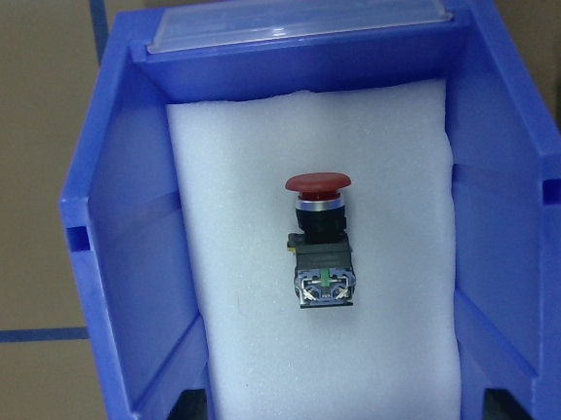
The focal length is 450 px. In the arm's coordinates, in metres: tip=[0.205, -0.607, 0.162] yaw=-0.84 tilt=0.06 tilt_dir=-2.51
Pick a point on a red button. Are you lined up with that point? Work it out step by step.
Red button: at (318, 185)
Spot straight below the gripper: (336, 300)
Gap right in the image: about -0.009 m
Gap up in the image: about 0.069 m
Image right, in the arm's axes = (cos(yaw), sin(yaw)) = (cos(-0.84), sin(-0.84)) = (0.667, -0.745)
Image up, in the arm's axes = (-sin(yaw), cos(yaw)) = (0.745, 0.667)
Move = gap right * image right + gap up * image up = -0.009 * (0.667, -0.745) + 0.069 * (0.745, 0.667) = (0.045, 0.053) m
Target = tip + move = (0.205, -0.607) + (0.045, 0.053) = (0.250, -0.554) m
Distance to move = sqrt(0.045^2 + 0.053^2) = 0.070 m
Lined up (within 0.02 m)? 0.070 >= 0.02, so no
